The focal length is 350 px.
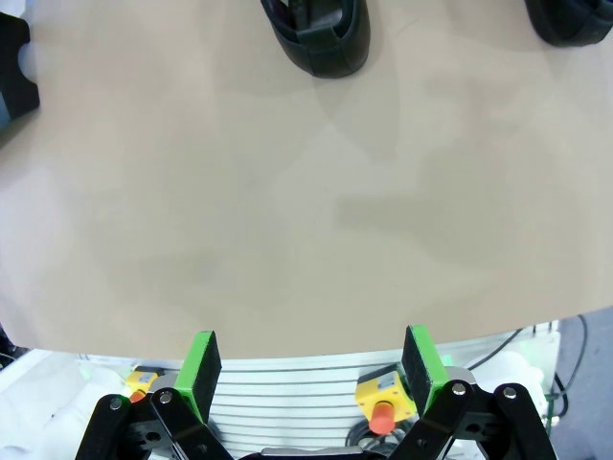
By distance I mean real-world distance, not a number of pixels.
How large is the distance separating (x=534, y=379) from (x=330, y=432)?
39.0cm

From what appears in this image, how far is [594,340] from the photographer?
3.718 feet

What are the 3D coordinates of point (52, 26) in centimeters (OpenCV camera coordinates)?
(-36.3, -29.9, 33.1)

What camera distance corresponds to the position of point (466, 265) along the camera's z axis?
1.043 feet

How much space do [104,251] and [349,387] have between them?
44.5cm

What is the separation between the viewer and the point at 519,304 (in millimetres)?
316

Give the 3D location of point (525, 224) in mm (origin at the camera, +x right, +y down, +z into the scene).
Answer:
(214, -11, 293)

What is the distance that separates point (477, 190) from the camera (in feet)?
0.968

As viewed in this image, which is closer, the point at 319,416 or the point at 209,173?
the point at 209,173

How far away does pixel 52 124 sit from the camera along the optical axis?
0.376 meters

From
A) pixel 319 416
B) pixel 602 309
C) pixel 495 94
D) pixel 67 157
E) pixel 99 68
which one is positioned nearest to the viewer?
pixel 495 94

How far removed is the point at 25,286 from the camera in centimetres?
49.7

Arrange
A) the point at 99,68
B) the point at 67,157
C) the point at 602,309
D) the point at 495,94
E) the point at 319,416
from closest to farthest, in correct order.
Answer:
the point at 495,94, the point at 602,309, the point at 99,68, the point at 67,157, the point at 319,416

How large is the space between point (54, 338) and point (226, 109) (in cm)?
55.1

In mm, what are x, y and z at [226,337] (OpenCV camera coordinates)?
(-98, 125, 408)

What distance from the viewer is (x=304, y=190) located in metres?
0.331

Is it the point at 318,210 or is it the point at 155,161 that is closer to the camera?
the point at 318,210

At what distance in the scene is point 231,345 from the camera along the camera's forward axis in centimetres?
41.0

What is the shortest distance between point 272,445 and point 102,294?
47.5cm

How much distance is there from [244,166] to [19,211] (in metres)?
0.437

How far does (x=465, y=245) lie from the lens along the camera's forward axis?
1.026ft

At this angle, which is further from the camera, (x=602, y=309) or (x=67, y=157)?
(x=67, y=157)

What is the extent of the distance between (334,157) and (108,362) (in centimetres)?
70.8
